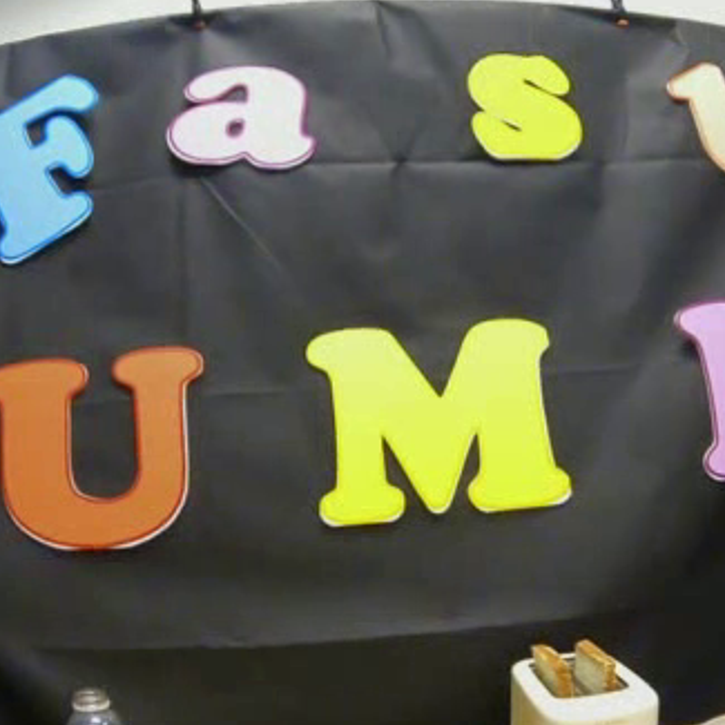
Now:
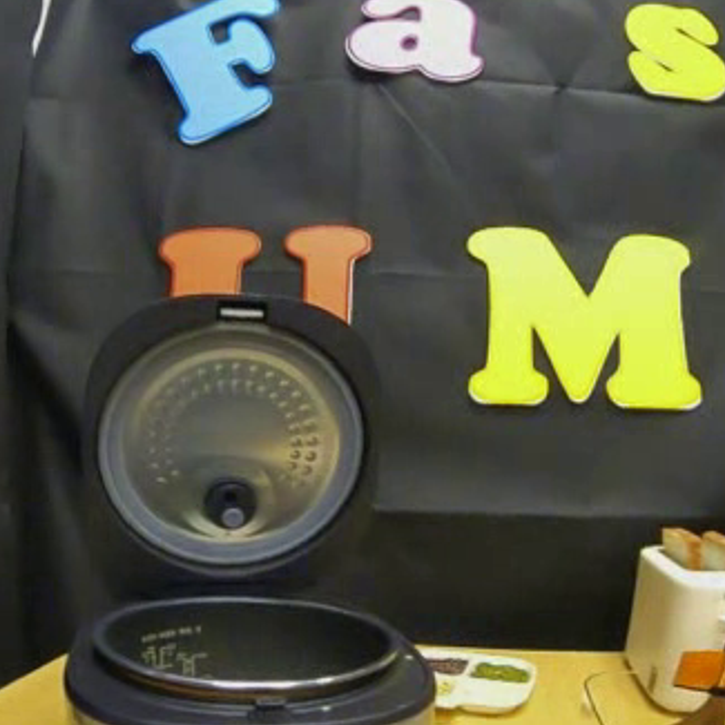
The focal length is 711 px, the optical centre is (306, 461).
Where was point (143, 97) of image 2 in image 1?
out of view
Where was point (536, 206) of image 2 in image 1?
[378, 300]
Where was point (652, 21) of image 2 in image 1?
[497, 74]
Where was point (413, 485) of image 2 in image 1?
[269, 617]
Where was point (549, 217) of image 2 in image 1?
[393, 311]
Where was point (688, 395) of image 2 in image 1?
[556, 490]
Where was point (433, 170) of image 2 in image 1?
[265, 272]
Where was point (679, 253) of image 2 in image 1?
[536, 334]
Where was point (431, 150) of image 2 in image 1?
[262, 249]
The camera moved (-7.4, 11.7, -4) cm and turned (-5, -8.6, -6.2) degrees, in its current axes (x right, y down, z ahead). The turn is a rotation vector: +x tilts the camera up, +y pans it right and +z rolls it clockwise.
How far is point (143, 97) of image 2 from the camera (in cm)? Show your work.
Match in image 1: out of view, so can't triangulate
Estimated depth ≈ 110.7 cm
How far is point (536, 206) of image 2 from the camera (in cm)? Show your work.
Match in image 1: (378, 300)
Lens distortion: too large to triangulate
Estimated depth ≈ 97.6 cm
